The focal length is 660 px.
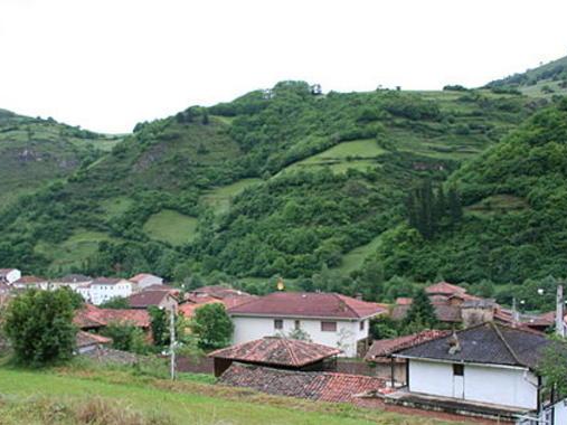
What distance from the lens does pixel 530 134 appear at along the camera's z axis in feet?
238

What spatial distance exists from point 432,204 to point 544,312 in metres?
19.1

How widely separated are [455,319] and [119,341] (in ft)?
75.7

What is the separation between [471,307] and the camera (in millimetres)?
44461

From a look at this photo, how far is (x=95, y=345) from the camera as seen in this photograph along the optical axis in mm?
28869

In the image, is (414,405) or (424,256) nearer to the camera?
(414,405)

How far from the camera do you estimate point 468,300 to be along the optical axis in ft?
158

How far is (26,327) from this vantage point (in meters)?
19.9

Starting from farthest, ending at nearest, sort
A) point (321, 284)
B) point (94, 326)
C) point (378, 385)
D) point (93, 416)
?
point (321, 284) → point (94, 326) → point (378, 385) → point (93, 416)

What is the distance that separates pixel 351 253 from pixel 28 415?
2596 inches

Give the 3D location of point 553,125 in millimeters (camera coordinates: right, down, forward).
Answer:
(28724, -9249, 72281)

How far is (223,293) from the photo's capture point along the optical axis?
58529 millimetres

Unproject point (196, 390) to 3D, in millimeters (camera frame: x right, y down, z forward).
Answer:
(-2335, 4774, 17658)

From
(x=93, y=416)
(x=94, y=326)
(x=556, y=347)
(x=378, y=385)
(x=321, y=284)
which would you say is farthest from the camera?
(x=321, y=284)

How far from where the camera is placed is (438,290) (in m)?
53.8

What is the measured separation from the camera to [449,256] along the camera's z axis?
65.7 meters

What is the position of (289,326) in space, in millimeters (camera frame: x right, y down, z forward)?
(332, 6900, 40375)

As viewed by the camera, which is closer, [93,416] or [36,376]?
[93,416]

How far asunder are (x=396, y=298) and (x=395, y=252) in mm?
10967

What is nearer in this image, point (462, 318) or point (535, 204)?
point (462, 318)

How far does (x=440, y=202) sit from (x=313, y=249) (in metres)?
16.3

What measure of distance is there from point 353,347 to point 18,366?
2354 cm

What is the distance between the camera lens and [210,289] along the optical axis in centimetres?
6423
